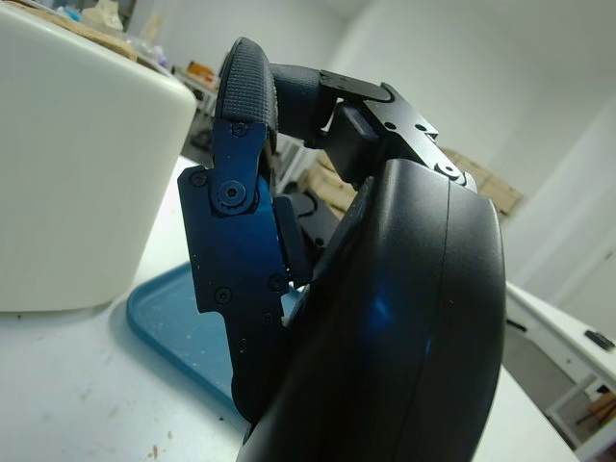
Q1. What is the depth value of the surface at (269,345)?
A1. 71 mm.

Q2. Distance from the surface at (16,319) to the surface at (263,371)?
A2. 180 mm.

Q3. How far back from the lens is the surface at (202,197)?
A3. 72 mm.

